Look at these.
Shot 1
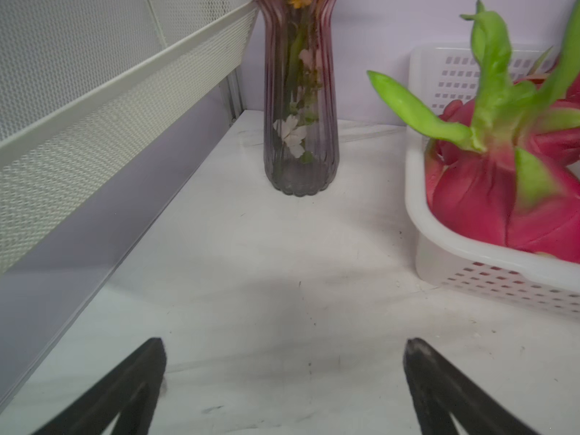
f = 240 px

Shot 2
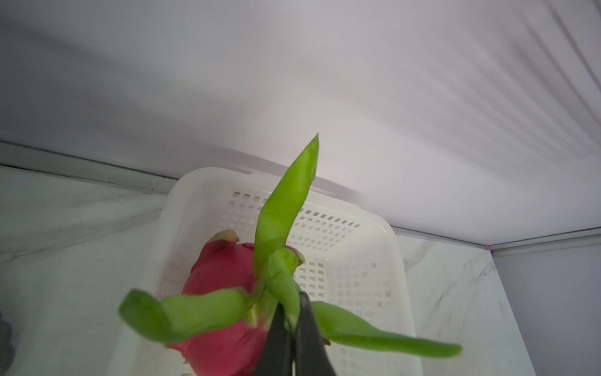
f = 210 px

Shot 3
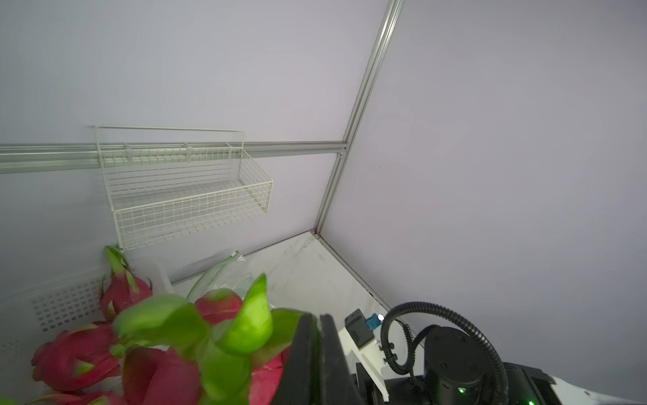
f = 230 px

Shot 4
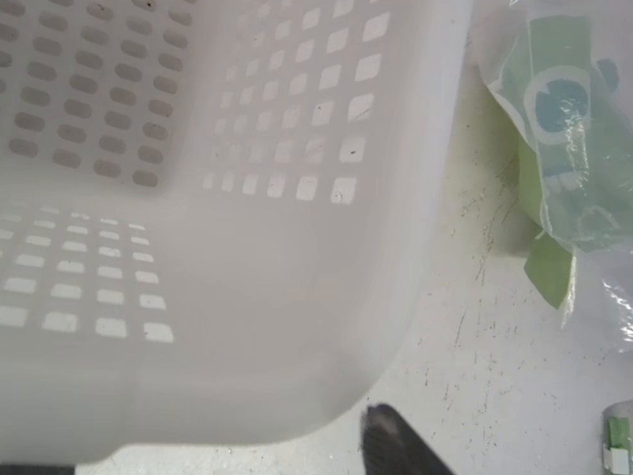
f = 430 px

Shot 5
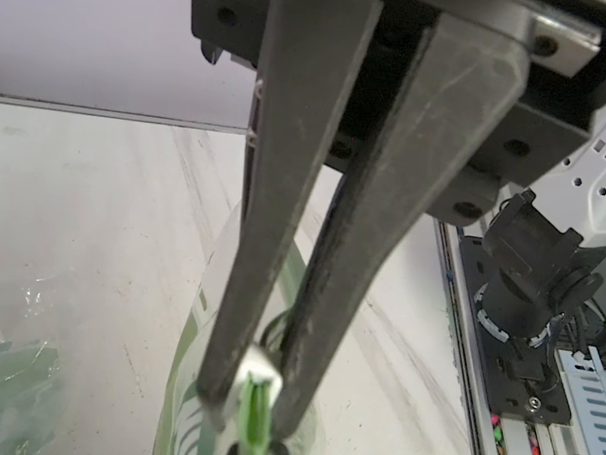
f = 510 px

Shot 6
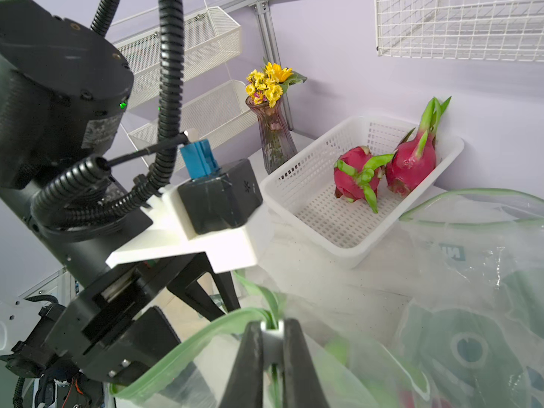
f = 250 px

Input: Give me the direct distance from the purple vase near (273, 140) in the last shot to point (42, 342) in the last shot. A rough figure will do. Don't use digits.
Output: fifty-seven centimetres
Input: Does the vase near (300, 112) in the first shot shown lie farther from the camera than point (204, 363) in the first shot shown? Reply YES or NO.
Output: YES
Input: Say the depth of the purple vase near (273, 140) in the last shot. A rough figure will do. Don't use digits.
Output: sixty-five centimetres
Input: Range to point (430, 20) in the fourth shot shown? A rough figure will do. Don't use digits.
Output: ten centimetres
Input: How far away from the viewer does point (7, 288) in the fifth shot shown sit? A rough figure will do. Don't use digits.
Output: fifty-one centimetres
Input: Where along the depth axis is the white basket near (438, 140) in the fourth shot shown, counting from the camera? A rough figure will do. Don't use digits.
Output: eleven centimetres
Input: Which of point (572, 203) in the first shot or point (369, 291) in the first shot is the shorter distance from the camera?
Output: point (572, 203) in the first shot
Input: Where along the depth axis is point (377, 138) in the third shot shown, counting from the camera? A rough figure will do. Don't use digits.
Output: seventy-nine centimetres
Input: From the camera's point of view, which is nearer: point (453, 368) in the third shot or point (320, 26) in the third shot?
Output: point (453, 368) in the third shot
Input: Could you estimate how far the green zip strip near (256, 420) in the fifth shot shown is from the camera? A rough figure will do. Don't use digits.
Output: nine centimetres
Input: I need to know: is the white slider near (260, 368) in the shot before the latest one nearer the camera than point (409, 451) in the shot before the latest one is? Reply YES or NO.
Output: YES
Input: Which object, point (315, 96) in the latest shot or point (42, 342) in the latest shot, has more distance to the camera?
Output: point (315, 96) in the latest shot
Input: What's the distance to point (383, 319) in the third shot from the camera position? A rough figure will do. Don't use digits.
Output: thirty centimetres
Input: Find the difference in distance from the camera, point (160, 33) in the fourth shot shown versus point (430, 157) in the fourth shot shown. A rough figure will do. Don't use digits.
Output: six centimetres
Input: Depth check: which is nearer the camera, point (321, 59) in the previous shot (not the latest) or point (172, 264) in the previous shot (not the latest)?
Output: point (321, 59) in the previous shot (not the latest)
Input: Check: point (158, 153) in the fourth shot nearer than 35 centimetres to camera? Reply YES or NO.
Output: YES
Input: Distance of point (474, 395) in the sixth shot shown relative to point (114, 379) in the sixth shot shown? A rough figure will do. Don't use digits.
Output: forty centimetres
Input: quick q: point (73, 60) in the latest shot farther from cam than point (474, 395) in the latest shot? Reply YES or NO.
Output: NO
